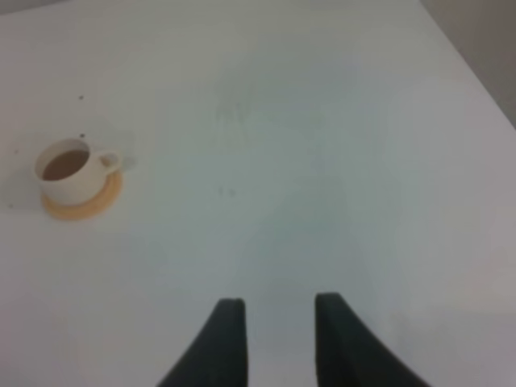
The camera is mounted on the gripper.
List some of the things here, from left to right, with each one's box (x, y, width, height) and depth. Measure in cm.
- white coffee cup: [34, 139, 88, 67], 45.4 cm
- round wooden coaster: [42, 171, 81, 49], 48.0 cm

